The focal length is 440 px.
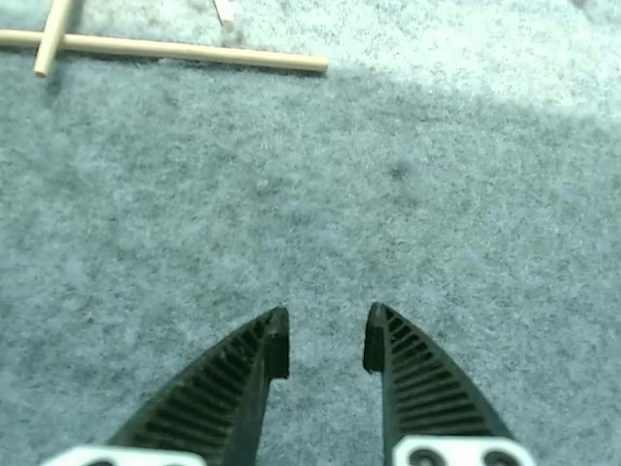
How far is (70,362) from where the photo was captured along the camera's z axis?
144 mm

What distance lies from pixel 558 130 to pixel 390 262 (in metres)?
0.111

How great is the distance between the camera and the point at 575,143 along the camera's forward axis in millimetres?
209

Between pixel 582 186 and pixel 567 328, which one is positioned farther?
pixel 582 186

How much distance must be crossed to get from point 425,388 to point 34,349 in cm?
12.7

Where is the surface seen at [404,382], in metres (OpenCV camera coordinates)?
(0.018, 0.032, 0.095)

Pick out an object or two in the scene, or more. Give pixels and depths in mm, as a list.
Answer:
- chopstick (165,50): 181 mm

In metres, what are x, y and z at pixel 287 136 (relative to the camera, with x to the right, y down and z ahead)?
(-0.014, -0.041, 0.183)

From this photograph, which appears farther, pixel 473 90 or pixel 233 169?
pixel 473 90

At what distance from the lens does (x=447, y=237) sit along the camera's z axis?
182 millimetres

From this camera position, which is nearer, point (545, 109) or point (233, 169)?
point (233, 169)

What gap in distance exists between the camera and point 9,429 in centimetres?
13.5

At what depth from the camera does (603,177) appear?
8.10 inches

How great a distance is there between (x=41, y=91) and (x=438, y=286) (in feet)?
0.565

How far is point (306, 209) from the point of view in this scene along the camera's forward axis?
17.5cm

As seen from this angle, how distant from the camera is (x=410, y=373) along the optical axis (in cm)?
9.8

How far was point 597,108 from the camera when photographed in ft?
0.716

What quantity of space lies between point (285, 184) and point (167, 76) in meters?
0.067
